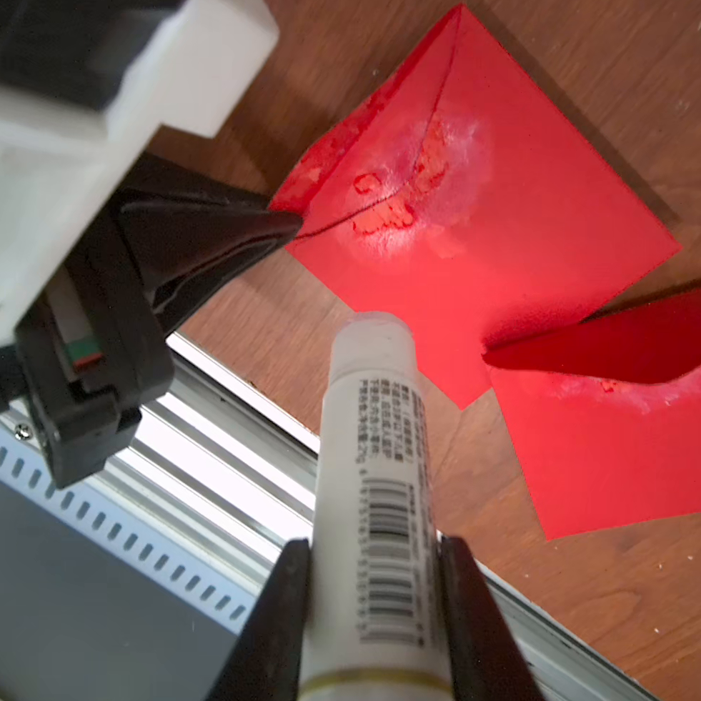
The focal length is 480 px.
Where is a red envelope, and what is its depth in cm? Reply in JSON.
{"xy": [478, 229], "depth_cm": 18.9}
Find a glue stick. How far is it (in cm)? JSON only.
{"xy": [373, 662], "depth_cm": 6.6}
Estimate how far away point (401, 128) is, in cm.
17.7
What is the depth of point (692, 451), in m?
0.21
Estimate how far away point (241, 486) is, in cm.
26.2
